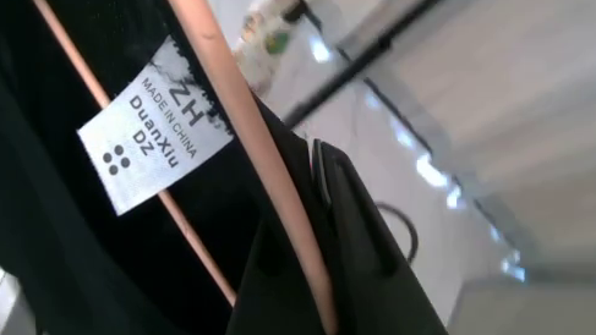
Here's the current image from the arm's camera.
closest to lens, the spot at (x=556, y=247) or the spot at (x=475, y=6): spot at (x=475, y=6)
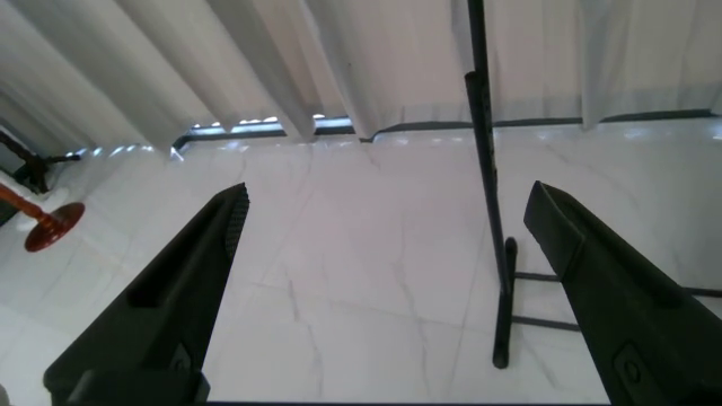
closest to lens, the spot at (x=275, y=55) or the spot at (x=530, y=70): spot at (x=530, y=70)
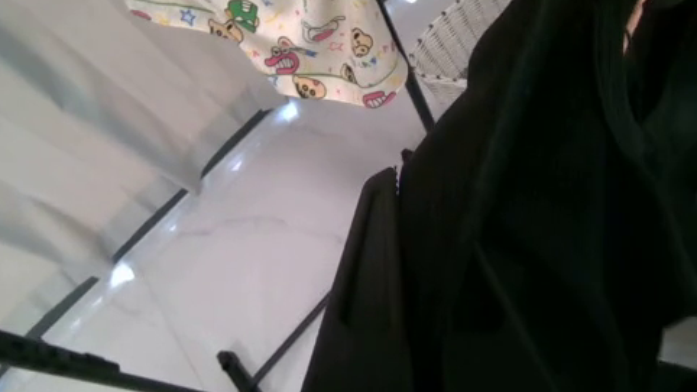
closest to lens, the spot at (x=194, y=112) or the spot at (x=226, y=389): spot at (x=226, y=389)
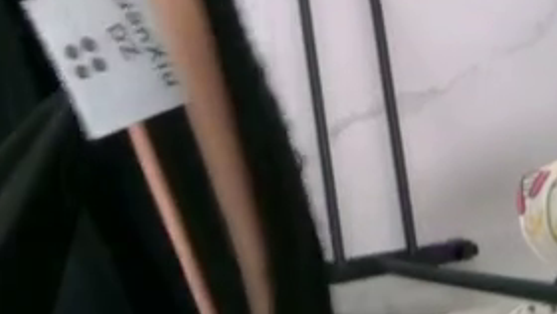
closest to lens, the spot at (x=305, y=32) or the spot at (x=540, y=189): spot at (x=540, y=189)
